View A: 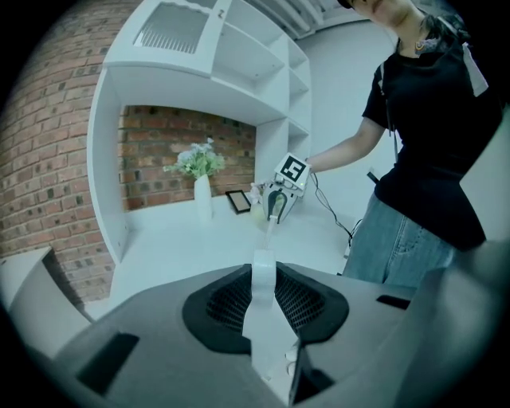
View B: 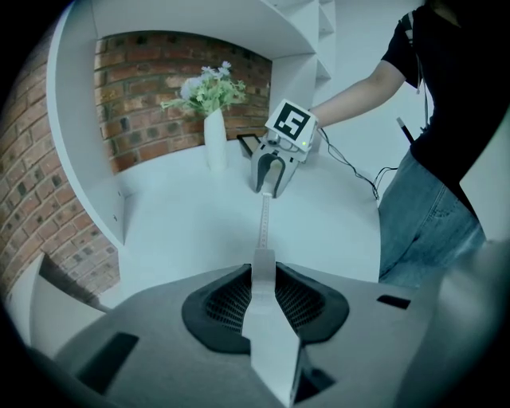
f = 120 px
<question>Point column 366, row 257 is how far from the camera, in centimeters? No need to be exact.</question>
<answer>16</answer>
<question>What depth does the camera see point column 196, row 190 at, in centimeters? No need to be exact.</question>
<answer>30</answer>
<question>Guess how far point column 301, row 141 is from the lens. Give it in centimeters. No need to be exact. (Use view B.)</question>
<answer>19</answer>
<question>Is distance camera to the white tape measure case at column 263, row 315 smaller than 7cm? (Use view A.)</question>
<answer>Nope</answer>
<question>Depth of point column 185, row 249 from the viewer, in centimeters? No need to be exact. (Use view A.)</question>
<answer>31</answer>
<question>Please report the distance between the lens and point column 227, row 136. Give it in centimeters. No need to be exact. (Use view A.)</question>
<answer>63</answer>
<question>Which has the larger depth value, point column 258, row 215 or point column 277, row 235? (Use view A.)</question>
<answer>point column 258, row 215</answer>
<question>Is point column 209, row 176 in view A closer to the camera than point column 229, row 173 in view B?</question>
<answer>Nope</answer>
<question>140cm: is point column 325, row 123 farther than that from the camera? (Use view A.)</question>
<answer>Nope</answer>
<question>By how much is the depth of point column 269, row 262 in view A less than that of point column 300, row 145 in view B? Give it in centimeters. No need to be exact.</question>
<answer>9</answer>
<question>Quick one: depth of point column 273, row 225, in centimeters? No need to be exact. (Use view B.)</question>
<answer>22</answer>
